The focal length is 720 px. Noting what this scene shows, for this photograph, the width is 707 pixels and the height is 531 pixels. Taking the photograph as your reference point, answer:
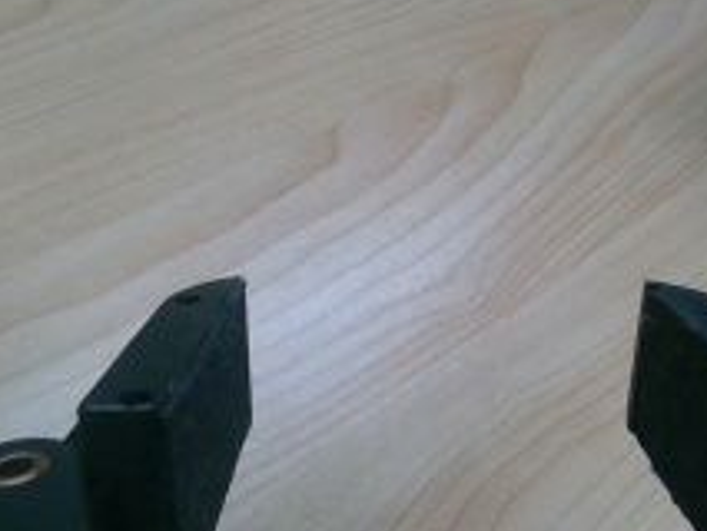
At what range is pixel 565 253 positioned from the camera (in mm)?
222

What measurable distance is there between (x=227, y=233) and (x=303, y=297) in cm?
2.9

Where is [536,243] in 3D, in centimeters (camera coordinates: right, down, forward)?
(5.7, -0.7, 22.2)

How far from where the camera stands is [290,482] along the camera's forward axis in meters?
0.166

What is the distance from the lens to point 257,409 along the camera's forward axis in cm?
17.6

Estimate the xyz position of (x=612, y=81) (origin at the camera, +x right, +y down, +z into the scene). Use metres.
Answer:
(0.100, -0.071, 0.279)

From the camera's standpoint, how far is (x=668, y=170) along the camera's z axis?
25.4cm

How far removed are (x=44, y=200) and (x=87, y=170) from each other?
0.015 metres

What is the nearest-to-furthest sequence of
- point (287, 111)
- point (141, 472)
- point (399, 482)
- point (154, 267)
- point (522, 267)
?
point (141, 472), point (399, 482), point (154, 267), point (522, 267), point (287, 111)

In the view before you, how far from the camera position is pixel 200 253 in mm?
199

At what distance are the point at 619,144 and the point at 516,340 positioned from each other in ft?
0.324

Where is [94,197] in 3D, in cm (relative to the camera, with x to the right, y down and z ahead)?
(-7.2, -1.9, 20.4)

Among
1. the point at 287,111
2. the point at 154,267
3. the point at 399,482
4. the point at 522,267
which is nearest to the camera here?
the point at 399,482

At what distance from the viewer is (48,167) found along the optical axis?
207mm

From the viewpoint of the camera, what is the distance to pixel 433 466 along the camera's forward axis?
0.175 m

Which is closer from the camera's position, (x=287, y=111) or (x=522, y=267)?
(x=522, y=267)

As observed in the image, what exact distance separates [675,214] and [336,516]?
0.513 ft

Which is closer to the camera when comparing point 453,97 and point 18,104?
point 18,104

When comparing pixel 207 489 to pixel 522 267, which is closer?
pixel 207 489

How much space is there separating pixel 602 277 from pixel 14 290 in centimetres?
16.6

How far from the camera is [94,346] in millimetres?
178

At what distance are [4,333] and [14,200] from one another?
42 millimetres

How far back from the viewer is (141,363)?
0.258 feet
